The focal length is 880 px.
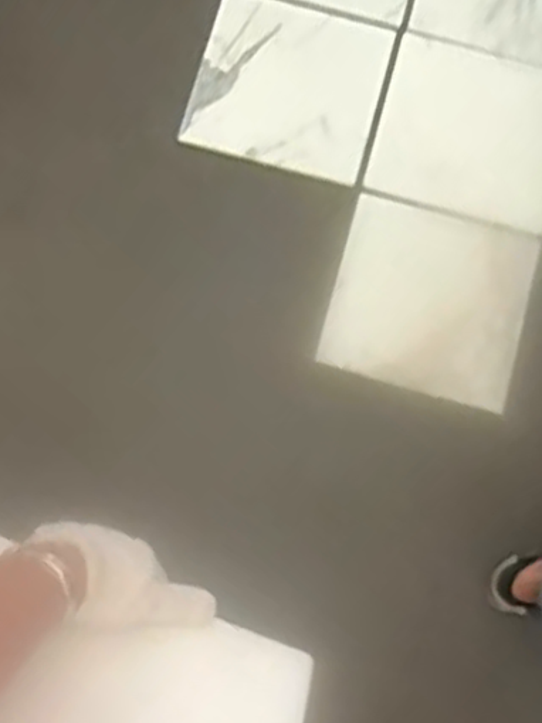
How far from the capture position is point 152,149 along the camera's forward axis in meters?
1.490

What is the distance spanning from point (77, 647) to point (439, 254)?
3.157ft

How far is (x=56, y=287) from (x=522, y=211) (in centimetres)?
75.6

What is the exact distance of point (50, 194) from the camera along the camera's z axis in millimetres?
1502

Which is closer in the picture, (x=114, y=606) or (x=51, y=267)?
(x=114, y=606)

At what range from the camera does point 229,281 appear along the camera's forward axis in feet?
5.125

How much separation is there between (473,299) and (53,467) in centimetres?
77.3

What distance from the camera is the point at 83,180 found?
1.503m

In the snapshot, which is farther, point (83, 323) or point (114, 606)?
point (83, 323)

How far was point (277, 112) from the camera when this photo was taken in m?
1.493

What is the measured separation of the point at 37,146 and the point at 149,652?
1.137 m

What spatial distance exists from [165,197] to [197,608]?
1.003 meters

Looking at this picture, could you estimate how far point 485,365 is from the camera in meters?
1.342

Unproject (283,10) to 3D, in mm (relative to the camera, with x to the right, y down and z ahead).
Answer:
(15, -561, 1535)

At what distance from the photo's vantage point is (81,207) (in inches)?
59.02

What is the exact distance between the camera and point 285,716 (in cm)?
56.1

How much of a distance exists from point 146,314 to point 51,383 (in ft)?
0.655

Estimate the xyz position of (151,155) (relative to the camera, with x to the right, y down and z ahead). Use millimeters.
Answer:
(-198, -330, 1491)

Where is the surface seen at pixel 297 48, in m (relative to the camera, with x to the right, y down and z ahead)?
(0.038, -0.498, 1.524)

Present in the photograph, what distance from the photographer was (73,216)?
4.917ft
